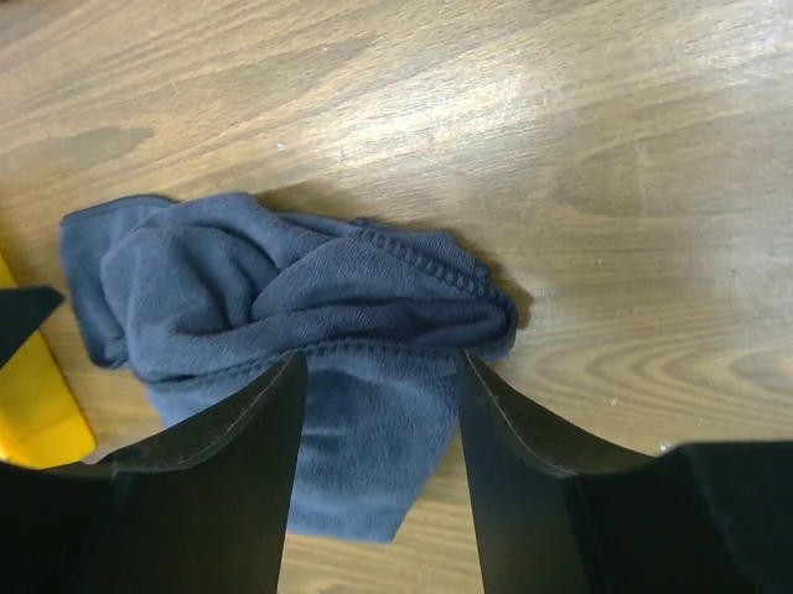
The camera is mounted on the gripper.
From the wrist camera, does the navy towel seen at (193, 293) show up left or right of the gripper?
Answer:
left
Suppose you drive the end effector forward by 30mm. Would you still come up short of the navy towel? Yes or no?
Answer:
yes
